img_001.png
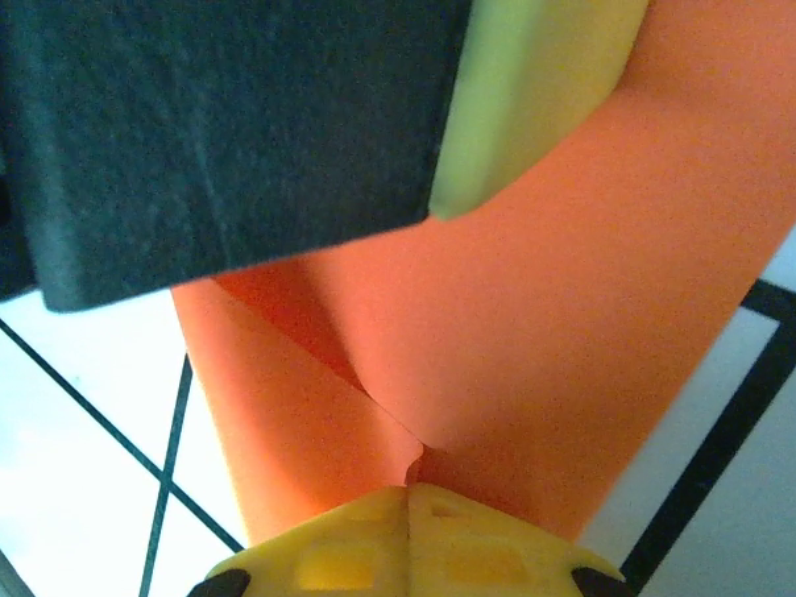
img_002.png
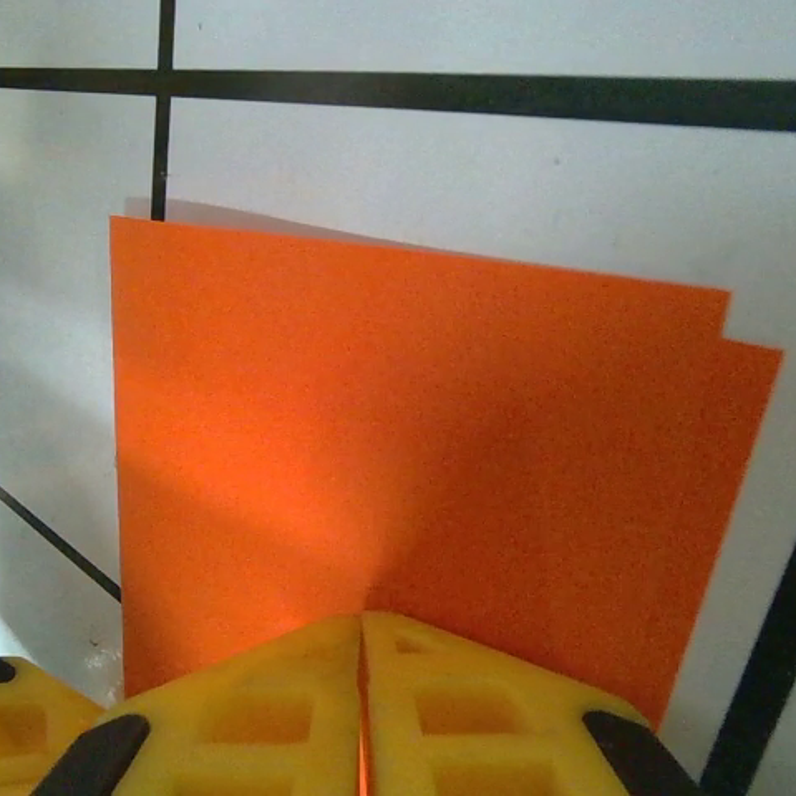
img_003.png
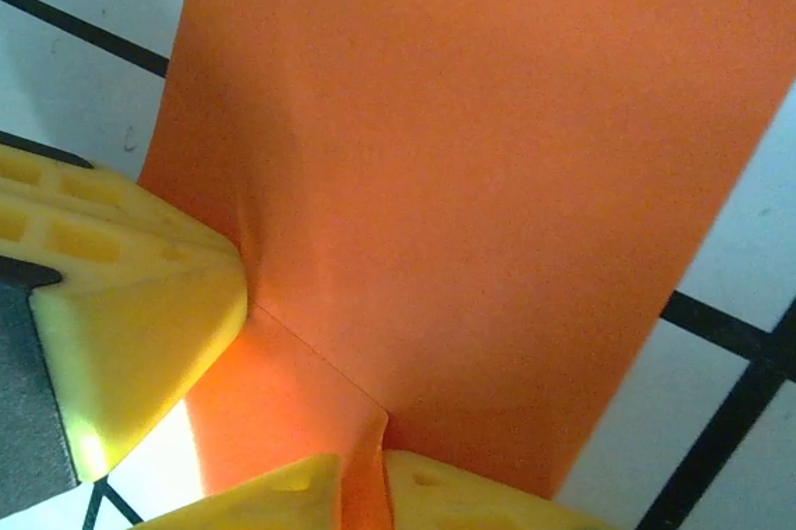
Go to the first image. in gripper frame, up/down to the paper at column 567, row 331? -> 3.7 cm up
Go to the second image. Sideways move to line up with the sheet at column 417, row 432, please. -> 0.6 cm to the right
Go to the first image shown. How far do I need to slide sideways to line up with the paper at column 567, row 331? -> 2.3 cm to the right
